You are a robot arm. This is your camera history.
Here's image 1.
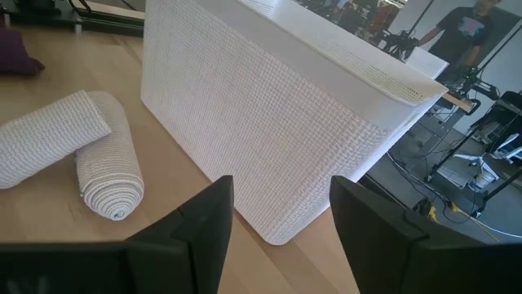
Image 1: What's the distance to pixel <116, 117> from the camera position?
29.6 centimetres
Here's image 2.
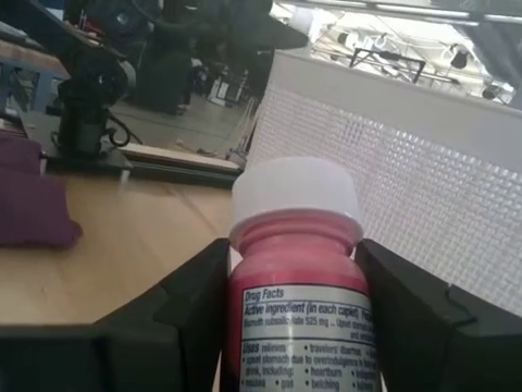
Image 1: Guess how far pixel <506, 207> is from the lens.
295.4 centimetres
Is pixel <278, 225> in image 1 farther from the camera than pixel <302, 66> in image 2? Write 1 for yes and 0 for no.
1
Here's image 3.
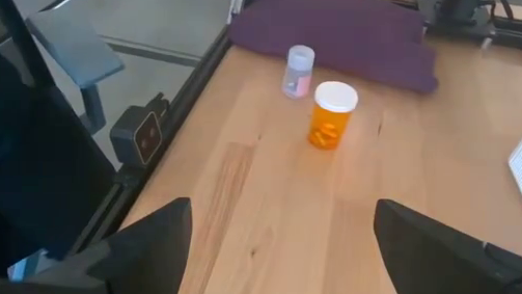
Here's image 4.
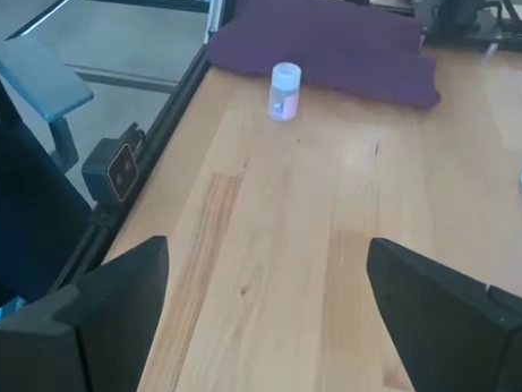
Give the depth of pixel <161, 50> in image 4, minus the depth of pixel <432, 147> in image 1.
-77.4 centimetres
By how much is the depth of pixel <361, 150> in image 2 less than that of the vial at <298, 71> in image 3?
20.1 centimetres
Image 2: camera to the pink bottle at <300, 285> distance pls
8.1 centimetres
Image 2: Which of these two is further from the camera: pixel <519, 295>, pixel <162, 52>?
pixel <162, 52>
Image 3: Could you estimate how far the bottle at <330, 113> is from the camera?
35.2 centimetres
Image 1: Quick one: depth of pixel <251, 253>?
30.0 centimetres
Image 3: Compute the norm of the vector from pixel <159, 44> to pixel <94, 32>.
156.0 centimetres
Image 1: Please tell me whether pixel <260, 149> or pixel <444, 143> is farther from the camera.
pixel <444, 143>
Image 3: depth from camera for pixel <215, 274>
28.1 centimetres
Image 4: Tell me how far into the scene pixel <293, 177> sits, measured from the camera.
38.9 centimetres
